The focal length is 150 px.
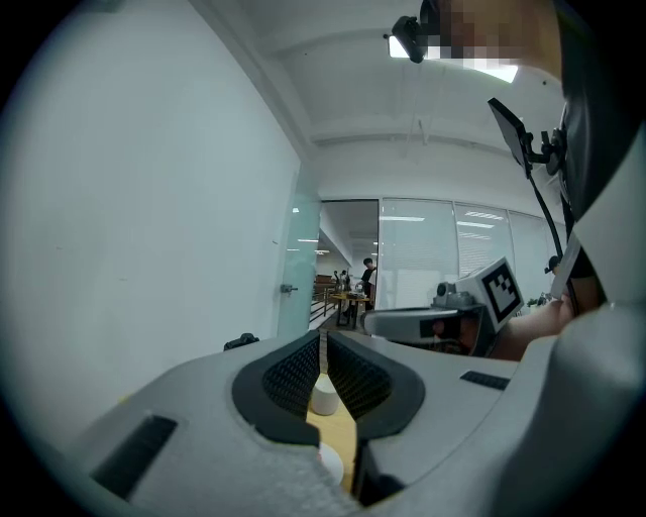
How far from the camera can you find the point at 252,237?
107.1 cm

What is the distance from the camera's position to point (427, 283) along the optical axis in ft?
5.855

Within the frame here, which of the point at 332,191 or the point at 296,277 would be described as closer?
the point at 296,277

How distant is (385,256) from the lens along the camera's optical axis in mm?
1978

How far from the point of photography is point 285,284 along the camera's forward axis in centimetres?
140.0

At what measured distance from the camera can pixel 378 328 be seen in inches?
5.67

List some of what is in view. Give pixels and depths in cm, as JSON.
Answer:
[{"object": "white cup", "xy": [324, 395], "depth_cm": 32.9}]

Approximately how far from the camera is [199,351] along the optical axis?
24.75 inches

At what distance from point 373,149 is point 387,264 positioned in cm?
194.4

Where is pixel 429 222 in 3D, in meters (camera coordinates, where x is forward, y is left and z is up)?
(1.876, -1.496, 0.481)

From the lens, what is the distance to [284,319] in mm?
1392

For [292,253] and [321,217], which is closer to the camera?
[292,253]

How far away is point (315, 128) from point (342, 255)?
2484 mm

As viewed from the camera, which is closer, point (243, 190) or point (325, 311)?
point (243, 190)

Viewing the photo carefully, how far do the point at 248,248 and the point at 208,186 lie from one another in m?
0.500

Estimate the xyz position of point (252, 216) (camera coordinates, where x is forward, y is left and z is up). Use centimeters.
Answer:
(104.8, 52.4, 29.7)

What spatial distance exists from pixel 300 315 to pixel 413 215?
2042 millimetres

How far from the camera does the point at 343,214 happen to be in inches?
111.62
